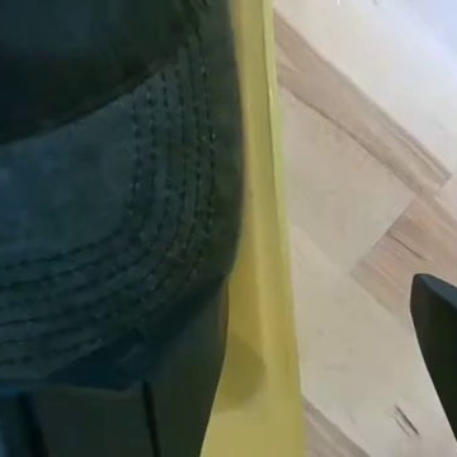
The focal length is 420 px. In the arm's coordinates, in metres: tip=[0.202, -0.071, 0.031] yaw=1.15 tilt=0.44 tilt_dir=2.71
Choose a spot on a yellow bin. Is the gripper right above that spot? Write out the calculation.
Yellow bin: pixel (257, 420)
Going straight down, the gripper lands at: (318, 289)
Error right in the image ≈ -0.023 m
Error up in the image ≈ -0.047 m
Image right, in the arm's axes = (cos(yaw), sin(yaw)) = (cos(1.15), sin(1.15)) = (0.408, 0.913)
Image up, in the arm's axes = (-sin(yaw), cos(yaw)) = (-0.913, 0.408)
Move = error right × image right + error up × image up = -0.023 × (0.408, 0.913) + (-0.047) × (-0.913, 0.408) = (0.034, -0.040) m
Goal = tip + move = (0.202, -0.071) + (0.034, -0.040) = (0.236, -0.111) m
Length of the move = √(0.034² + (-0.040)²) = 0.052 m
Lined up (within 0.02 m)? 0.052 ≥ 0.02, so no
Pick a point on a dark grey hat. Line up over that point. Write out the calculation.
Dark grey hat: pixel (65, 114)
Going straight down, the gripper lands at: (318, 289)
Error right in the image ≈ -0.088 m
Error up in the image ≈ 0.060 m
Image right, in the arm's axes = (cos(yaw), sin(yaw)) = (cos(1.15), sin(1.15)) = (0.408, 0.913)
Image up, in the arm's axes = (-sin(yaw), cos(yaw)) = (-0.913, 0.408)
Move = error right × image right + error up × image up = -0.088 × (0.408, 0.913) + 0.060 × (-0.913, 0.408) = (-0.091, -0.056) m
Goal = tip + move = (0.202, -0.071) + (-0.091, -0.056) = (0.111, -0.127) m
Length of the move = √((-0.091)² + (-0.056)²) = 0.107 m
Lined up before moving (within 0.02 m)? 0.107 ≥ 0.02, so no
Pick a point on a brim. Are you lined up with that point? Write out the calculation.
Brim: pixel (61, 230)
Going straight down, the gripper lands at: (318, 289)
Error right in the image ≈ -0.088 m
Error up in the image ≈ 0.020 m
Image right, in the arm's axes = (cos(yaw), sin(yaw)) = (cos(1.15), sin(1.15)) = (0.408, 0.913)
Image up, in the arm's axes = (-sin(yaw), cos(yaw)) = (-0.913, 0.408)
Move = error right × image right + error up × image up = -0.088 × (0.408, 0.913) + 0.020 × (-0.913, 0.408) = (-0.054, -0.072) m
Goal = tip + move = (0.202, -0.071) + (-0.054, -0.072) = (0.148, -0.143) m
Length of the move = √((-0.054)² + (-0.072)²) = 0.090 m
Lined up (within 0.02 m)? 0.090 ≥ 0.02, so no
